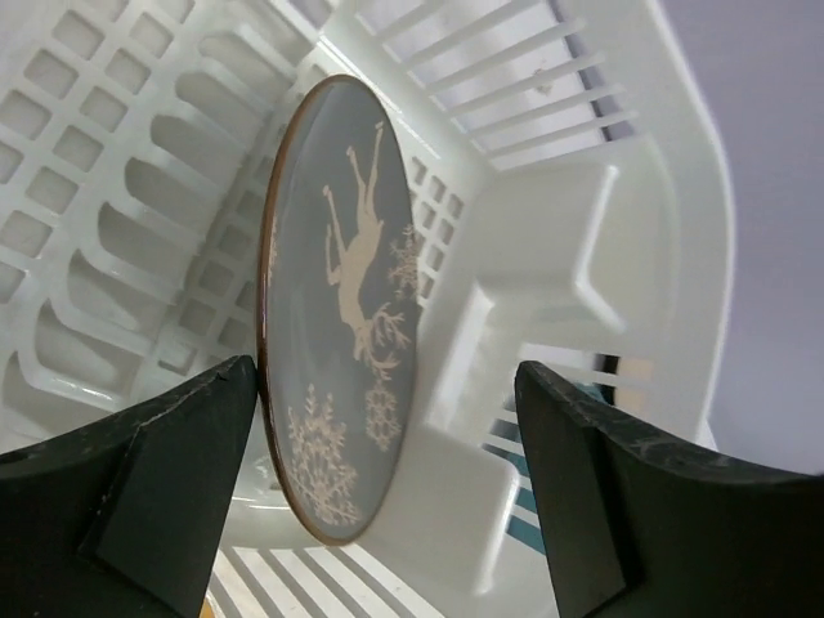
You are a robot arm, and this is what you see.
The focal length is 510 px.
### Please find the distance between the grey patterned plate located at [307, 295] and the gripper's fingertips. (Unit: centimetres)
4.3 centimeters.

